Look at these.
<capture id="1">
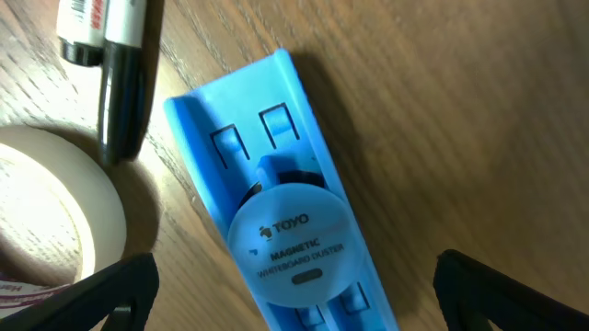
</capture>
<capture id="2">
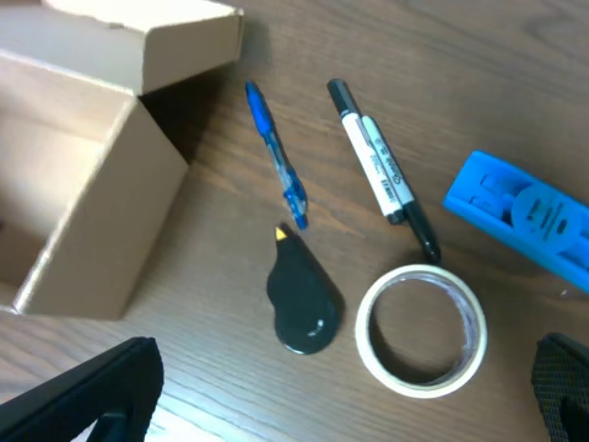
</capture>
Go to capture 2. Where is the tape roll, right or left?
right

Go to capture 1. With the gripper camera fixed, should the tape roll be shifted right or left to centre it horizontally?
right

